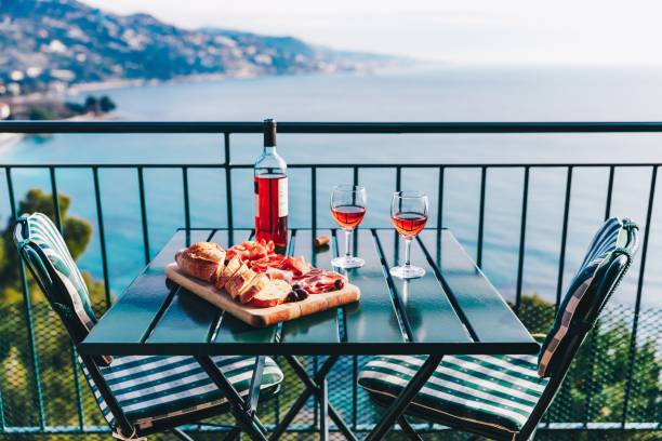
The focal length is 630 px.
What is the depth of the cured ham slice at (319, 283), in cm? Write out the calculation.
Opposite edges: (294, 283), (345, 279)
True size ≈ 13.1 cm
Apparent size = √((345 - 294)² + (283 - 279)²) = 51 px
Distance from the camera = focal length × true size / apparent size = 630 × 13.1 / 51 = 161.8 cm
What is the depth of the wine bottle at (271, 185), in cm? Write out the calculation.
Opposite edges: (271, 118), (271, 241)
True size ≈ 38.1 cm
Apparent size = 241 - 118 = 123 px
Distance from the camera = focal length × true size / apparent size = 630 × 38.1 / 123 = 195.1 cm
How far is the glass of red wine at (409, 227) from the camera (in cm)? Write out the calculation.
Opposite edges: (409, 191), (409, 279)
True size ≈ 25.5 cm
Apparent size = 279 - 191 = 88 px
Distance from the camera = focal length × true size / apparent size = 630 × 25.5 / 88 = 182.6 cm
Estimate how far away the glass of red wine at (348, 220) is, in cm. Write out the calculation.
Opposite edges: (348, 185), (348, 269)
True size ≈ 25.4 cm
Apparent size = 269 - 185 = 84 px
Distance from the camera = focal length × true size / apparent size = 630 × 25.4 / 84 = 190.5 cm
